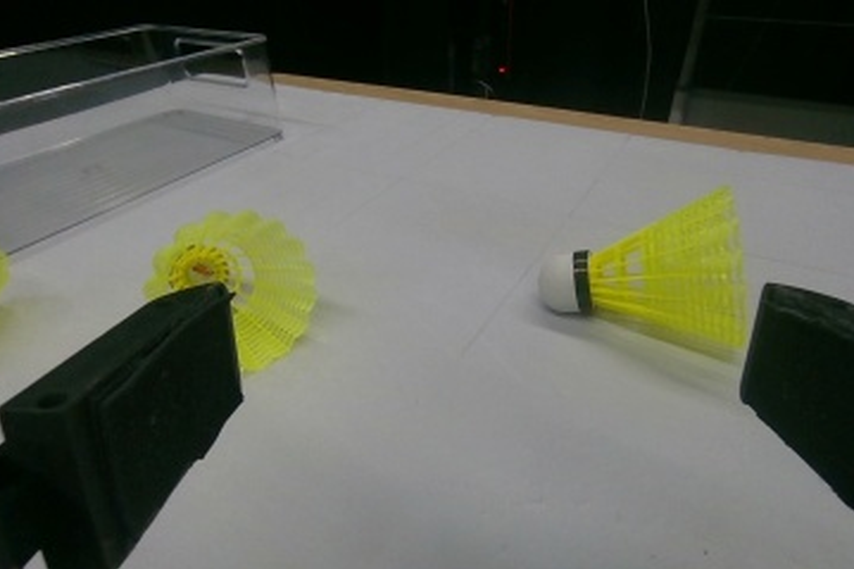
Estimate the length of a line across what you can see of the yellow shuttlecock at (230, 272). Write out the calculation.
Real size ≈ 6.3 cm
Endpoints: (177, 231), (305, 330)
Size in pixels = sqrt((305 - 177)^2 + (330 - 231)^2) = 162 px
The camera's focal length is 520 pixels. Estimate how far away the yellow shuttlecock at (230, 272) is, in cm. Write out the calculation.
Depth = focal length * real size / size in pixels = 520 * 6.3 / 162 = 20.2 cm
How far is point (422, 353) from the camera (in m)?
0.215
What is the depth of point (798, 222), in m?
0.292
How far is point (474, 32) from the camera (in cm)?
171.4
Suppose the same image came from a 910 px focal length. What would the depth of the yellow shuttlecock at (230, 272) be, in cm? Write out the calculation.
Depth = focal length * real size / size in pixels = 910 * 6.3 / 162 = 35.4 cm
